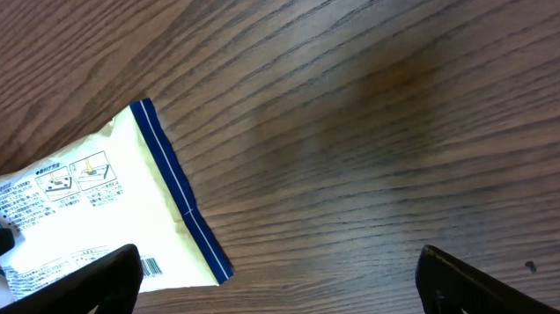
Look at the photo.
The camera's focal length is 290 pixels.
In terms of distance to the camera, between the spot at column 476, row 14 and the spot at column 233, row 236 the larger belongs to the spot at column 233, row 236.
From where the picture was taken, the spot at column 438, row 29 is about 12.8 centimeters away.
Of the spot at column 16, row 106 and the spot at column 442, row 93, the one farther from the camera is the spot at column 16, row 106.
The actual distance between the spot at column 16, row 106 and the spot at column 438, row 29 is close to 28.3 centimeters.
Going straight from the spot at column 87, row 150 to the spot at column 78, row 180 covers 2.4 centimeters.
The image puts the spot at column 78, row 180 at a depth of 18.3 centimeters.
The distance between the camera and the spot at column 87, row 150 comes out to 17.5 centimeters.
